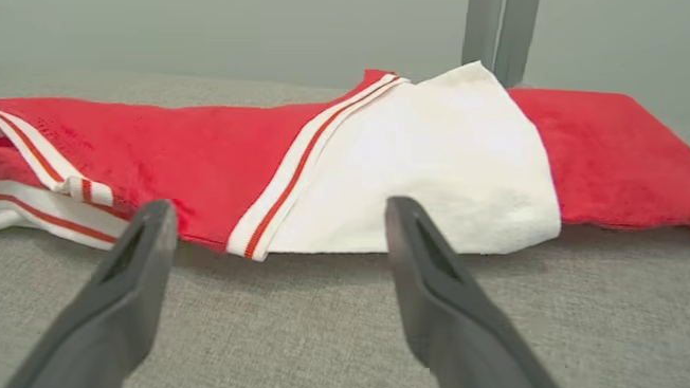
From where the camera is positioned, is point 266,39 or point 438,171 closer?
point 438,171

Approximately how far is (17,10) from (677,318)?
3.066ft

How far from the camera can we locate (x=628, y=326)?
219 mm

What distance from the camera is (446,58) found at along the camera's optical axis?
25.75 inches

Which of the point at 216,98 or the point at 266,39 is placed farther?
the point at 266,39

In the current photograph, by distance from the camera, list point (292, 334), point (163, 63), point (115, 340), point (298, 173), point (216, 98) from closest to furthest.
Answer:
1. point (115, 340)
2. point (292, 334)
3. point (298, 173)
4. point (216, 98)
5. point (163, 63)

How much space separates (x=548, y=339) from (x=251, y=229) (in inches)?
4.76

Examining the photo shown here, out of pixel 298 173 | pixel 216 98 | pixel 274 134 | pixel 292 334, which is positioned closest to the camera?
pixel 292 334

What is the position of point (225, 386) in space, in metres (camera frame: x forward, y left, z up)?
(0.191, 0.044, -0.071)

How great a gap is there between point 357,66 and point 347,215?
1.637ft

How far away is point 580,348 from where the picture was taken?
21.0 centimetres

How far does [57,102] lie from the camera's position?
262 mm

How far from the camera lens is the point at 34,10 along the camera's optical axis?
76.5 cm

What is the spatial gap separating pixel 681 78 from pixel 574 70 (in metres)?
0.10

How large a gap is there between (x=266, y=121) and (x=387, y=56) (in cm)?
42.5

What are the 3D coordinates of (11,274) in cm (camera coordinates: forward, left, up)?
(23.0, 16.0, -4.0)

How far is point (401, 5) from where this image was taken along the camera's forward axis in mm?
626

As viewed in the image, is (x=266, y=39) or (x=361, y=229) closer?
(x=361, y=229)

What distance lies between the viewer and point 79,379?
0.218ft

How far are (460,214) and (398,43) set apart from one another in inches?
18.69

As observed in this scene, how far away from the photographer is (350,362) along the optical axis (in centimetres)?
20.1

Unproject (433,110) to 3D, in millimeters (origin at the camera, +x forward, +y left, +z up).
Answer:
(262, -42, 41)

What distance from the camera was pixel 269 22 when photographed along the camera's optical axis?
67.9 cm
